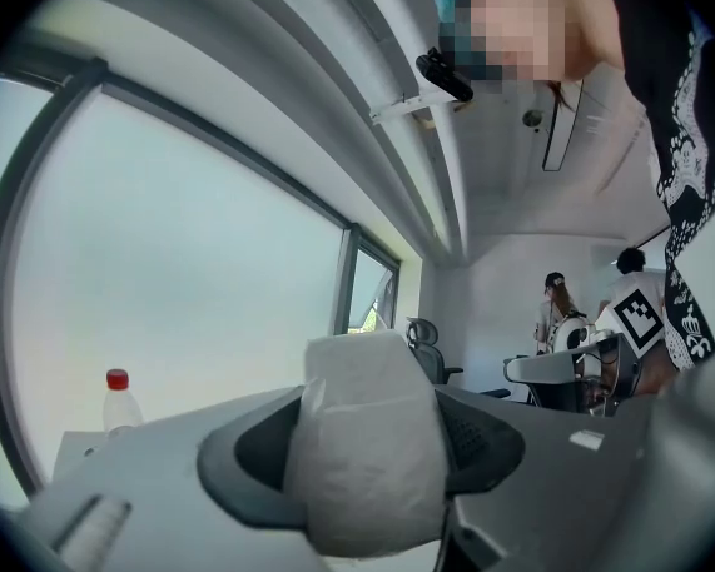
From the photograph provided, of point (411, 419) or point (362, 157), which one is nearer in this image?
point (411, 419)

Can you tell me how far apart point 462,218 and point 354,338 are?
5.552 feet

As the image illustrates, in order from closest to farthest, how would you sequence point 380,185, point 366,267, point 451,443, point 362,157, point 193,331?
point 451,443
point 193,331
point 362,157
point 380,185
point 366,267

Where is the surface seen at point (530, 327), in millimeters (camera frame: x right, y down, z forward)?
(2261, 519, 1902)

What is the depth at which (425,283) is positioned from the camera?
7.035ft

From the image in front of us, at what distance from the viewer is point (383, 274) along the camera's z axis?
2123 millimetres

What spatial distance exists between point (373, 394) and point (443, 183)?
328.9 cm

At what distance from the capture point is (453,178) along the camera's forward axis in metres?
1.013

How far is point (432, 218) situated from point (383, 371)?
166.6 cm

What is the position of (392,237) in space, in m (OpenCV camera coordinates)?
(0.290, -0.410, 1.536)

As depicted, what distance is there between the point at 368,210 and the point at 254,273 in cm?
78.1

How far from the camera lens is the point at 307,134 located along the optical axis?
0.632m

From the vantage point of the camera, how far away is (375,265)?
1.943 meters

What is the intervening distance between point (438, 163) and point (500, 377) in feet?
9.924

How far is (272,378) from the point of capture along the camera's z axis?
0.915m

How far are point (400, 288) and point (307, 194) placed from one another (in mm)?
1386

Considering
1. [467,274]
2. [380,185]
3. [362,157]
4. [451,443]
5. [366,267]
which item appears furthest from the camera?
[467,274]

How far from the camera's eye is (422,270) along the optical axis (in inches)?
79.70

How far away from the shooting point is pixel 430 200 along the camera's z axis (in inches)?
50.04

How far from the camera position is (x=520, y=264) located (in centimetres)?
213.7

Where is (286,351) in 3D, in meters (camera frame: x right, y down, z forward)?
(-0.407, 0.367, 1.003)

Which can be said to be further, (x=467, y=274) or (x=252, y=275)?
(x=467, y=274)

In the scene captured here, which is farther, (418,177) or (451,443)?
(418,177)
